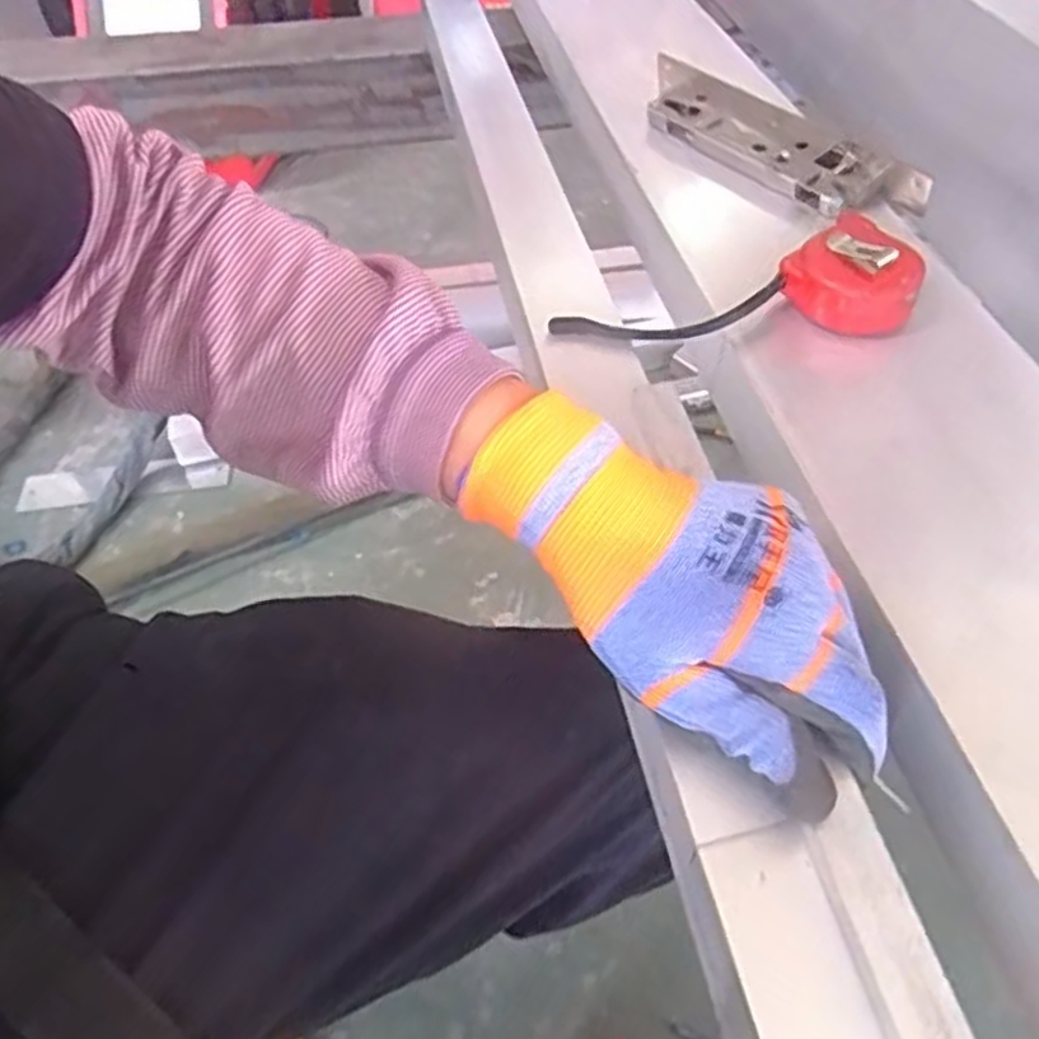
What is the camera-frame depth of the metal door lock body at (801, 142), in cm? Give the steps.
Edges: (657, 85), (922, 216)
Physical size across the line of sight ≈ 20.1 cm
Apparent size = √((922 − 657)² + (216 − 85)²) = 296 px
Focal length ≈ 850 px
Distance = focal length × physical size ÷ apparent size = 850 × 20.1 ÷ 296 = 57.7 cm
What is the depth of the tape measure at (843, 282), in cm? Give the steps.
Edges: (793, 251), (907, 323)
Physical size across the line of sight ≈ 7.2 cm
Apparent size = √((907 − 793)² + (323 − 251)²) = 135 px
Distance = focal length × physical size ÷ apparent size = 850 × 7.2 ÷ 135 = 45.3 cm
